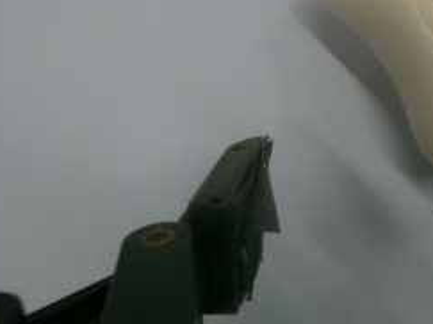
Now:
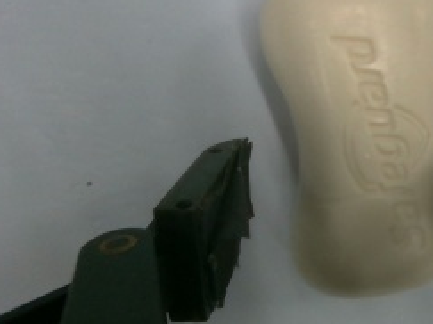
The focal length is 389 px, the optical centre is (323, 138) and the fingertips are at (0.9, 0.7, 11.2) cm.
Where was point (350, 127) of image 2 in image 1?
[425, 8]
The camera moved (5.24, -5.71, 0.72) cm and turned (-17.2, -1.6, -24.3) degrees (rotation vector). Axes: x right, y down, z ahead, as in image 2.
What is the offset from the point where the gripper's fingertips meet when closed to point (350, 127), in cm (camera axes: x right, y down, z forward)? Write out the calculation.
Same point in image 1: (425, 8)
Lens distortion: small
Corrected for the turn = (425, 8) rotated by (17.2, 1.6, 24.3) degrees = (530, -70)
Parallax in y = -70 - 127 = -197 px
Pixels from centre = -70 - 138 = -208 px
Depth = (focal length * move down - pixels from centre * move ahead) / parallax = (389 * (-5.71) - (-208) * 0.72) / (-197) = (-2221.19 - (-149.76)) / (-197) = -2071.43 / (-197) = 10.5 cm
Right of the camera = (x - centre x) * depth / focal length = (350 - 323) * 10.5 / 389 = 0.7 cm
Down from the camera = (y - centre y) * depth / focal length = (127 - 138) * 10.5 / 389 = -0.3 cm
Offset = (right, down, depth) - fingertips = (0.7, -0.3, 10.5) - (0.9, 0.7, 11.2) = (-0.2, -1.0, -0.7) cm
Between the fingers? maybe
